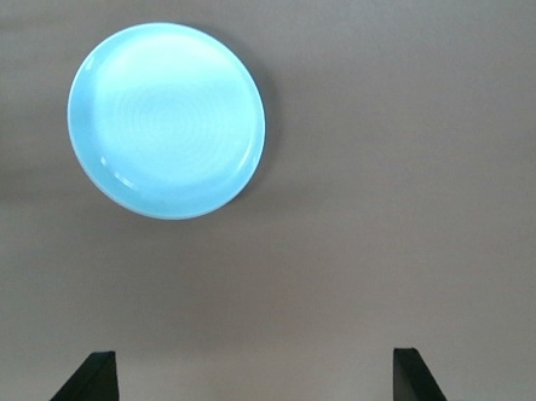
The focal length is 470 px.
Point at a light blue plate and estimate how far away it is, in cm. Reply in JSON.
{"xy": [166, 112], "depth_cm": 45.2}
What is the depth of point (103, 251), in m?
0.502
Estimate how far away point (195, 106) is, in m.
0.450
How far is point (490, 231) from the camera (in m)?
0.490
